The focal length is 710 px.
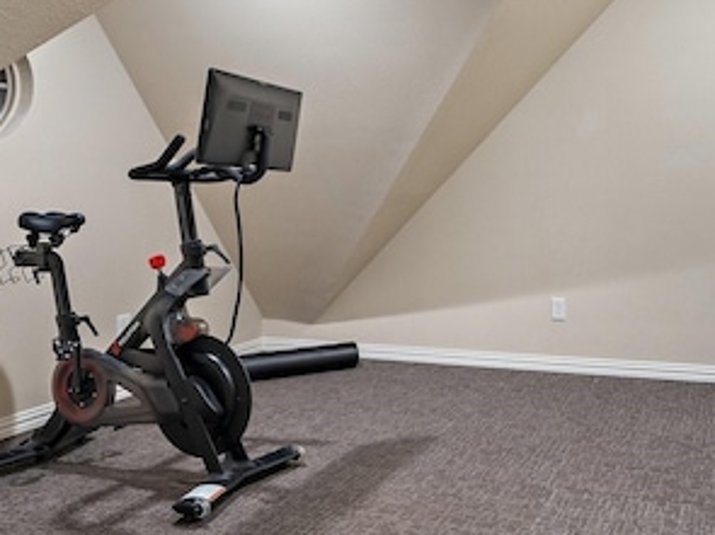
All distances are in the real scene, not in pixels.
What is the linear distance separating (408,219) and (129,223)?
5.00 ft

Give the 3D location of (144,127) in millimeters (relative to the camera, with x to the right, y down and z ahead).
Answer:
(-1112, -781, 4126)

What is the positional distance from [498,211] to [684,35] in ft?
4.84

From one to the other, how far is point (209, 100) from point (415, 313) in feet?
7.57

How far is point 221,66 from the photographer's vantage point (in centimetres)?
370

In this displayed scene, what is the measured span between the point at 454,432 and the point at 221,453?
3.13 feet

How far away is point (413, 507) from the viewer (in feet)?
8.11

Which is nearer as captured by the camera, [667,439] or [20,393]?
[667,439]

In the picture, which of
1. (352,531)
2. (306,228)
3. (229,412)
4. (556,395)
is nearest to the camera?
(352,531)

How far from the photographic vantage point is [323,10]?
3.24m

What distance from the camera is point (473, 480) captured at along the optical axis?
8.67 ft

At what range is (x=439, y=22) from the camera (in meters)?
3.04

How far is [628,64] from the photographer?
12.1 feet

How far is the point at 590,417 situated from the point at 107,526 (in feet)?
6.35

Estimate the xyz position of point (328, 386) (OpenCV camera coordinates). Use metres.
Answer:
(-0.12, 0.63, 4.09)

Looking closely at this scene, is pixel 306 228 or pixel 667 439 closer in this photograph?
pixel 667 439

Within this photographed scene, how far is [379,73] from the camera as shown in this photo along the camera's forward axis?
3.33 m

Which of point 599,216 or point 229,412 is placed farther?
point 599,216

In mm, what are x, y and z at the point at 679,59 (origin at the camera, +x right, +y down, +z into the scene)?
(1756, -1138, 3537)

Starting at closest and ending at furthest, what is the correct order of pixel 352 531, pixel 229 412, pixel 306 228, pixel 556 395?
pixel 352 531
pixel 229 412
pixel 556 395
pixel 306 228

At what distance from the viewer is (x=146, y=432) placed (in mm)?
3551

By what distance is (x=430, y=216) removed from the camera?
14.4 feet

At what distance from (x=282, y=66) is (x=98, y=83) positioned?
971mm
